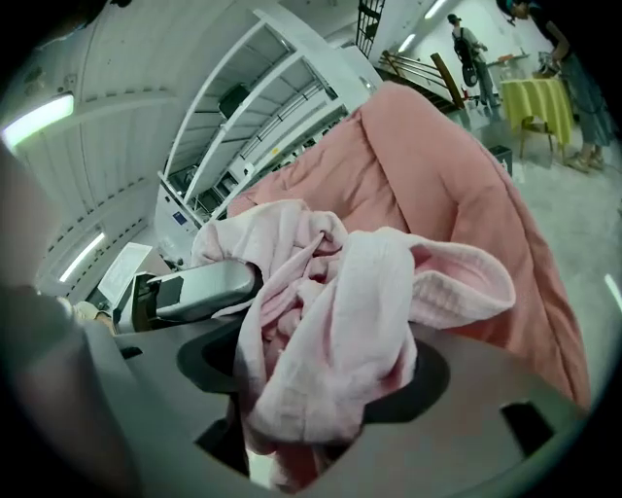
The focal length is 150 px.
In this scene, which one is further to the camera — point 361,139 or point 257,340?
point 361,139

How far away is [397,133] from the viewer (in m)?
0.198

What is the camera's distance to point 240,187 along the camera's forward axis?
1.128 meters

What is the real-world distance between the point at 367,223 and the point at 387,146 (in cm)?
16.1

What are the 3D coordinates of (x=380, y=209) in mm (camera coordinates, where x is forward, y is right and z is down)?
(284, 145, -73)

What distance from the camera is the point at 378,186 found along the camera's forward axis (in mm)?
280

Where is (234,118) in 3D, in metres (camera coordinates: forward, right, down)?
(0.770, -0.536, -0.891)

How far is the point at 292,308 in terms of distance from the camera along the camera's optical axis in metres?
0.083

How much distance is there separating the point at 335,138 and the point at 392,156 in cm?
13.4

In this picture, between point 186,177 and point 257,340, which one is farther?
point 186,177

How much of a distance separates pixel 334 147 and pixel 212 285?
34.1cm

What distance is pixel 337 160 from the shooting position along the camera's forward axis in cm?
29.0

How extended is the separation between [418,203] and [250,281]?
268 millimetres

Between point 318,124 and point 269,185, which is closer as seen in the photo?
point 269,185

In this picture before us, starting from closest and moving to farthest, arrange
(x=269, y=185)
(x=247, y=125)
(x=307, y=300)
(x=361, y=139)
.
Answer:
(x=307, y=300)
(x=361, y=139)
(x=269, y=185)
(x=247, y=125)

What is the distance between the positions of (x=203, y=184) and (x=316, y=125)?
140.0cm

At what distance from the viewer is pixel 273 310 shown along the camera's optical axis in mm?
87

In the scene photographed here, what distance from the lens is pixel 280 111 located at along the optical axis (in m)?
1.156

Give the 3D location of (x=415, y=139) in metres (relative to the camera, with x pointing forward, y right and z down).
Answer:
(0.171, 0.165, -0.165)

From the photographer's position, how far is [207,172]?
1.222m

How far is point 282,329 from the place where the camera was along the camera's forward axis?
7.3 centimetres

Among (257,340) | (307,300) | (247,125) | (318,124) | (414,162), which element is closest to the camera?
(257,340)

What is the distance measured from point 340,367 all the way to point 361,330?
19mm
